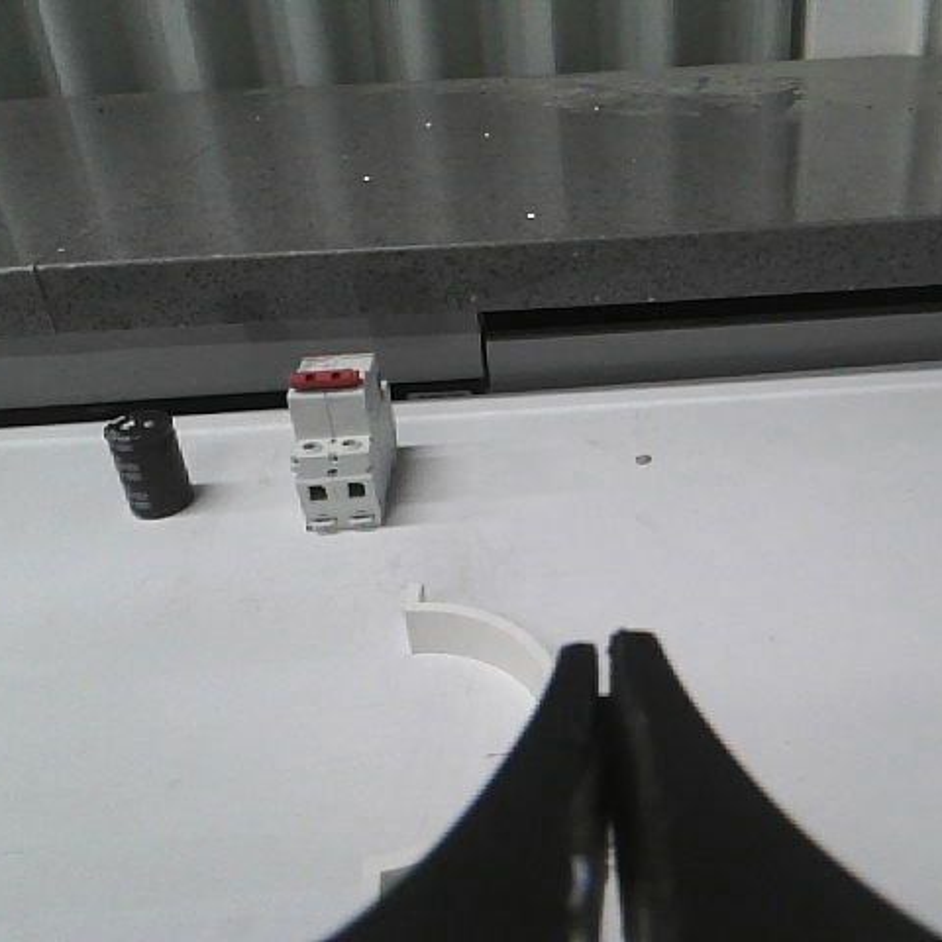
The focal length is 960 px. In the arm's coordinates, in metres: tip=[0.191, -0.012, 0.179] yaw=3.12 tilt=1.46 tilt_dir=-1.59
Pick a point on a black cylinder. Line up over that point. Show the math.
Black cylinder: at (140, 440)
Spot straight below the gripper: below the picture
Gap right in the picture ≈ -0.228 m
Gap up in the picture ≈ 0.321 m
Picture right, in the arm's axes = (cos(yaw), sin(yaw)) = (cos(3.12), sin(3.12)) = (-1.000, 0.022)
Picture up, in the arm's axes = (-sin(yaw), cos(yaw)) = (-0.022, -1.000)
Move = gap right · picture right + gap up · picture up = -0.228 · (-1.000, 0.022) + 0.321 · (-0.022, -1.000) = (0.221, -0.326) m
Target = tip + move = (0.191, -0.012) + (0.221, -0.326) = (0.412, -0.338) m
Length of the move = √(0.221² + (-0.326)²) = 0.394 m
Already lined up (within 0.02 m)? 0.394 ≥ 0.02, so no
